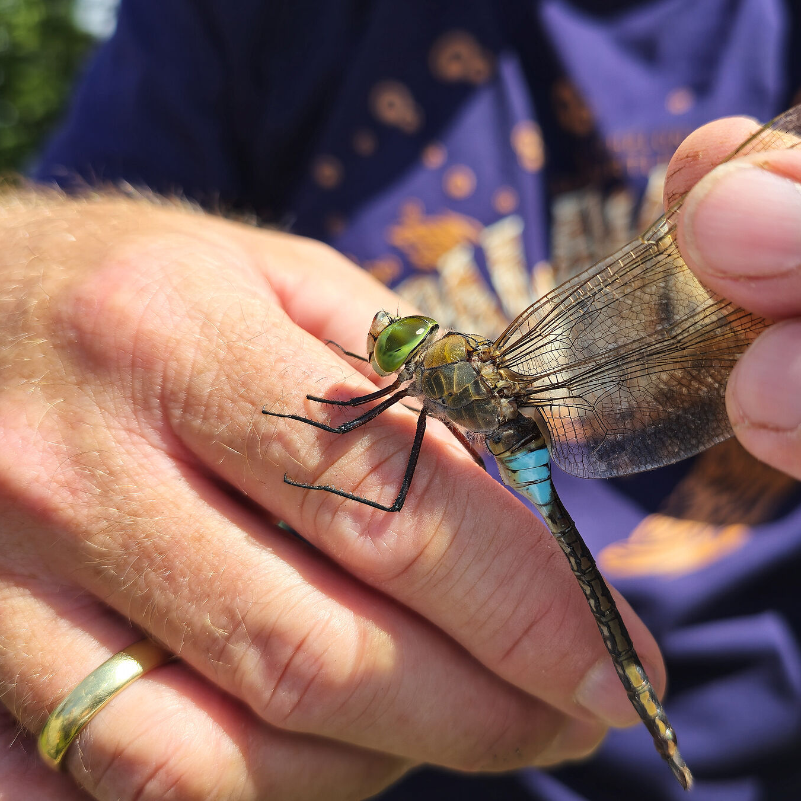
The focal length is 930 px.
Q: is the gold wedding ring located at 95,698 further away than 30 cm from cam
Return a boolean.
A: False
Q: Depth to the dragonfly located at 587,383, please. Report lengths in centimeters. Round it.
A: The camera is 13 cm from the dragonfly located at 587,383.
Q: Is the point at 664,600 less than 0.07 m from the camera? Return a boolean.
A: False
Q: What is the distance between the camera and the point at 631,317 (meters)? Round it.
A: Looks like 0.12 m.
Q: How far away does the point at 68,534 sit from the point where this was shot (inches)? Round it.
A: I'd say 4 in.
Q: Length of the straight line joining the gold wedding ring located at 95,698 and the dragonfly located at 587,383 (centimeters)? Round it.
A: Straight line: 7 cm.
